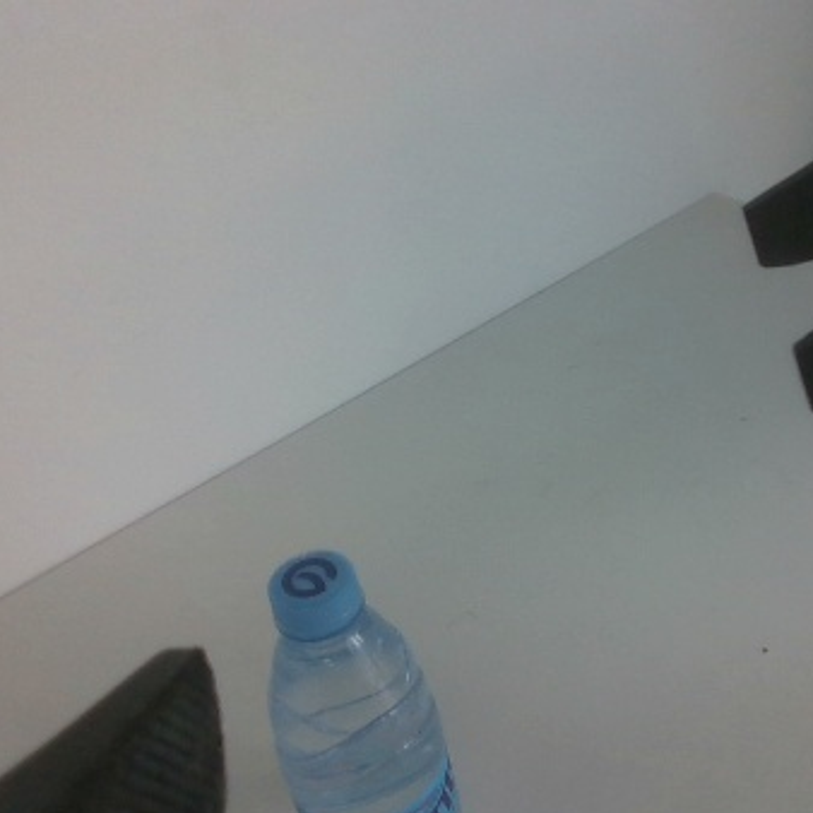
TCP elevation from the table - 13.1 in
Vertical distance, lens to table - 17.0 in
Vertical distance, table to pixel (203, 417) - 2.1 in
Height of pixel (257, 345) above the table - 3.2 in
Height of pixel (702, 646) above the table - 0.0 in
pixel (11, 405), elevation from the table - 4.7 in
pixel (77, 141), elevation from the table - 9.4 in
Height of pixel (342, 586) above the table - 6.5 in
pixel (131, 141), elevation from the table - 9.0 in
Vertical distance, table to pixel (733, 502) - 0.0 in
